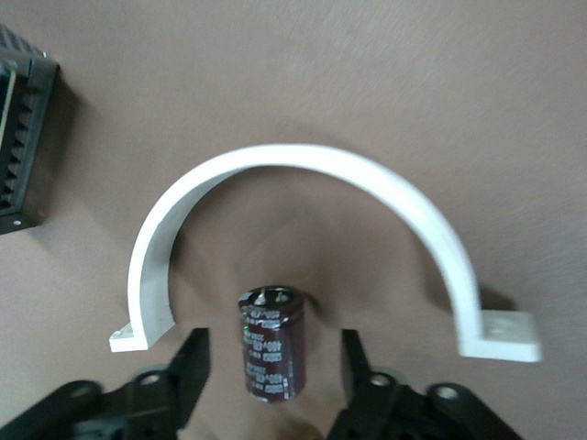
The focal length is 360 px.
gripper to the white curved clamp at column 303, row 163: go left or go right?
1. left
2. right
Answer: 2.
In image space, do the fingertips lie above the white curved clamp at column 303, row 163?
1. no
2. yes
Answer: 1.
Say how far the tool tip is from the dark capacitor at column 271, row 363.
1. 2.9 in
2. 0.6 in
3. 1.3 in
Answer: 2.
